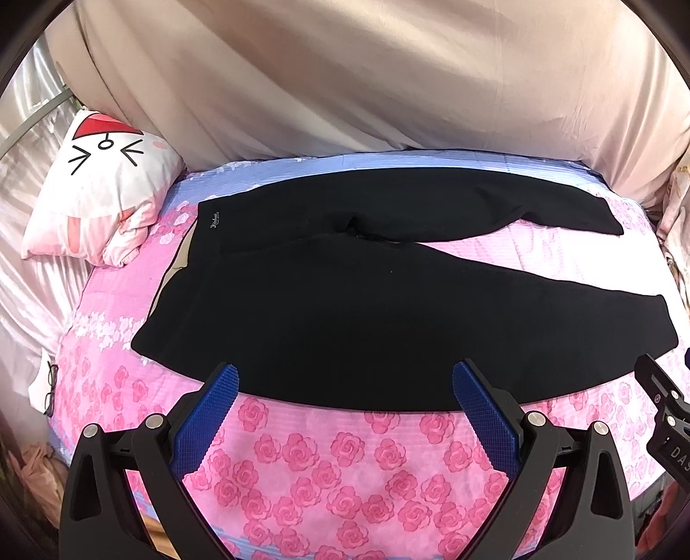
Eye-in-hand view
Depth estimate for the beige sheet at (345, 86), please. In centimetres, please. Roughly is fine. 34 cm.
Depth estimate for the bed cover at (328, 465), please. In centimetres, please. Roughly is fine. 22 cm.
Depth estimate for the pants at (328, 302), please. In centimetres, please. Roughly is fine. 32 cm.
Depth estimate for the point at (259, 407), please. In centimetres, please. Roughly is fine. 26 cm.
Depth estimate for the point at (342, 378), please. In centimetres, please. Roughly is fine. 27 cm.
